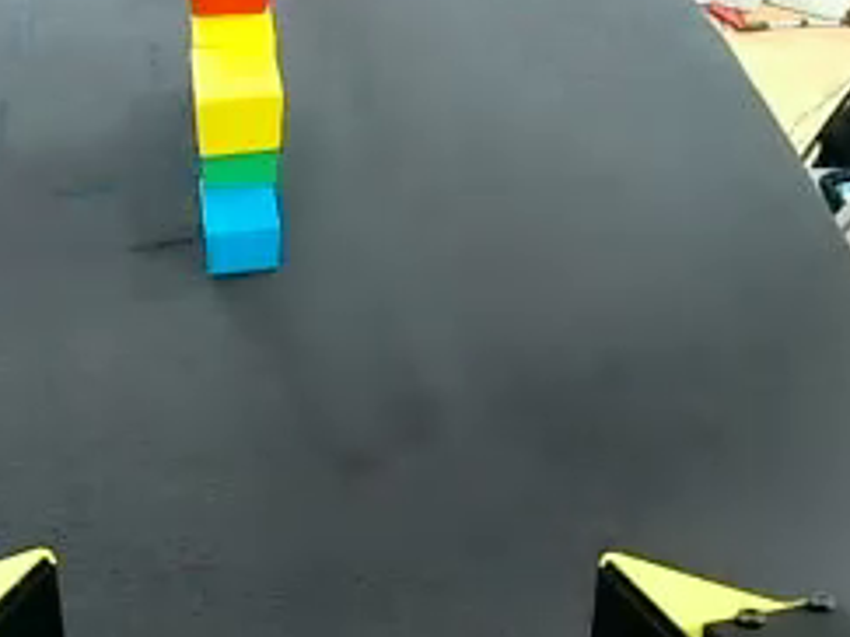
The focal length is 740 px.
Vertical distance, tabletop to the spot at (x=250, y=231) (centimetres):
2.6
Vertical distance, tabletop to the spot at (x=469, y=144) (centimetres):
0.0
